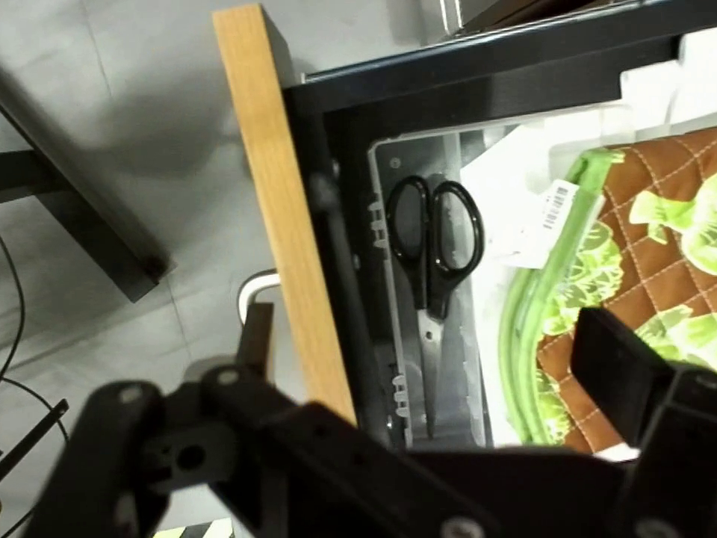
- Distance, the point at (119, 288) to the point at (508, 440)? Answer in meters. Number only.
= 0.874
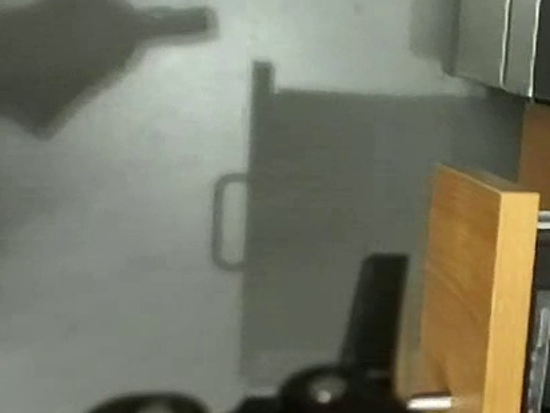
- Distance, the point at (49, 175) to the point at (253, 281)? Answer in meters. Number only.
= 0.277
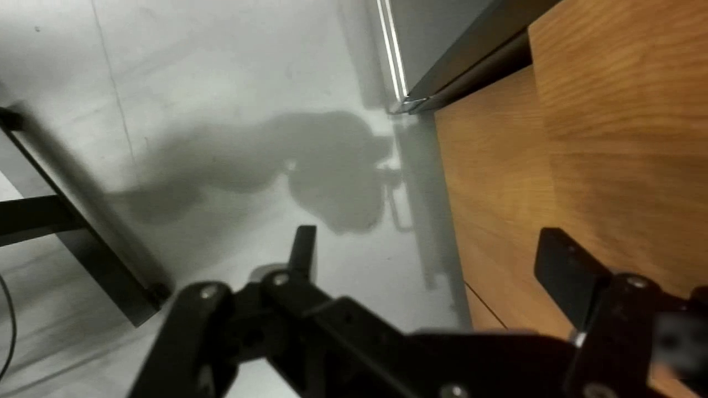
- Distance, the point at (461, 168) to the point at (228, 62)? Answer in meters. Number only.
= 0.582
